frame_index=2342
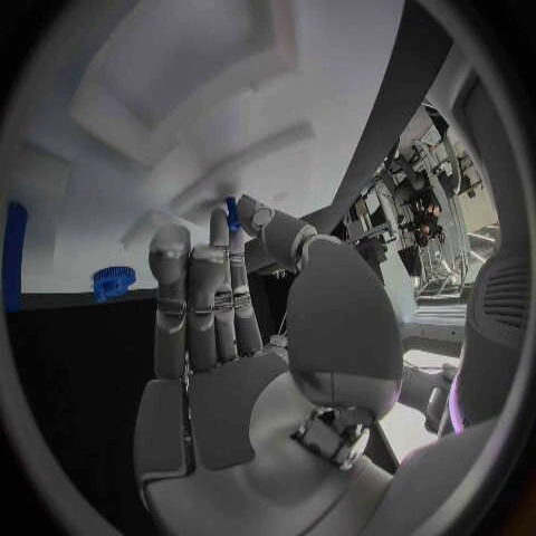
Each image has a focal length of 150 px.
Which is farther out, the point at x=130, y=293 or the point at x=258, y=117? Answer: point at x=130, y=293
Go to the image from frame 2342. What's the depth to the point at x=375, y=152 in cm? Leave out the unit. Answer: 12.5
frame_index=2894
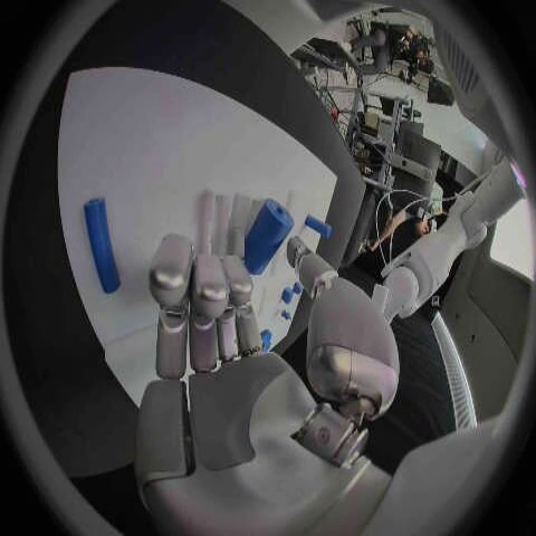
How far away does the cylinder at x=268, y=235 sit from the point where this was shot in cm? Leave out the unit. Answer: 14.5
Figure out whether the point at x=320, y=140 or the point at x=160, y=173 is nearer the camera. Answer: point at x=160, y=173
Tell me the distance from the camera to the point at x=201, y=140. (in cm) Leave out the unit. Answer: 9.5
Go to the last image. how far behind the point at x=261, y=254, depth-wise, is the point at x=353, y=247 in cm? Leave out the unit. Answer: 119.3
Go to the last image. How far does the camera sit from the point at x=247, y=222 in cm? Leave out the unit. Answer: 16.3
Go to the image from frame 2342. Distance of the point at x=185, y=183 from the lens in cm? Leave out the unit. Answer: 9.1
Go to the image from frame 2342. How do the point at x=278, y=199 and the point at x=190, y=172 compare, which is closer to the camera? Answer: point at x=190, y=172
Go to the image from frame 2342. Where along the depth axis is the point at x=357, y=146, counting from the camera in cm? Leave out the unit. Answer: 11.2
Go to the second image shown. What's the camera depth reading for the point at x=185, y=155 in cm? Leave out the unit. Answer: 9.2
